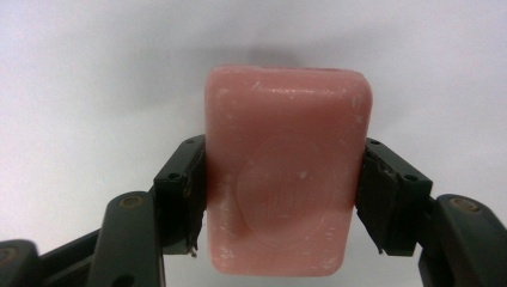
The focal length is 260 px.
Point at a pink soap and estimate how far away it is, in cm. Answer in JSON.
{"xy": [287, 115], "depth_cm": 6.8}
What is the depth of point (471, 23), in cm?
11.7
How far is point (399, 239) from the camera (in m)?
0.069
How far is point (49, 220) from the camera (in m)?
0.136
